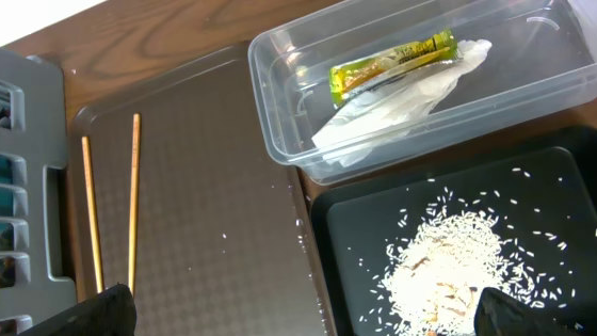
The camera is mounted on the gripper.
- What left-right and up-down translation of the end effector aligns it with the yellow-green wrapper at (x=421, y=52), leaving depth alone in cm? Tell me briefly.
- You'd go 12.1 centimetres right and 5.3 centimetres up.
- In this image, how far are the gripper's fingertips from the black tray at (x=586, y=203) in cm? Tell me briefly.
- The gap is 35.2 centimetres.
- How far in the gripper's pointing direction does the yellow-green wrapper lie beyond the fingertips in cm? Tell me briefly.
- Around 30.8 centimetres forward.
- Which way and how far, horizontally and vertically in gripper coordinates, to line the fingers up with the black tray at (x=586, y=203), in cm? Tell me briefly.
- Move 26.7 centimetres right and 7.3 centimetres down.
